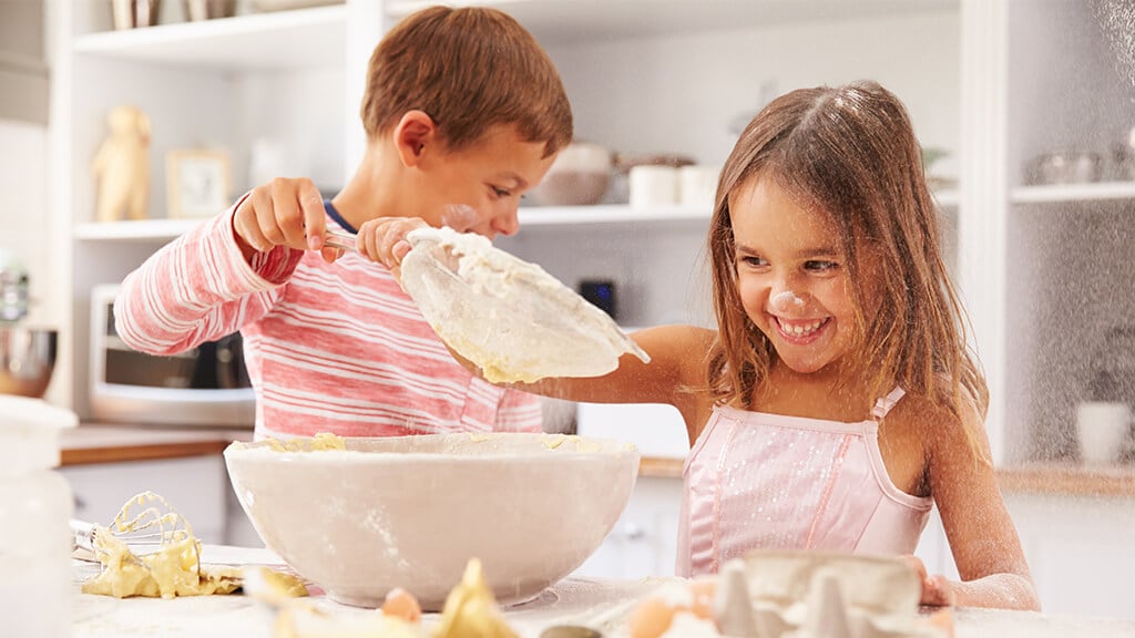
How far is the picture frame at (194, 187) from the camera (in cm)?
211.3
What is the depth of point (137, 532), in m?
0.681
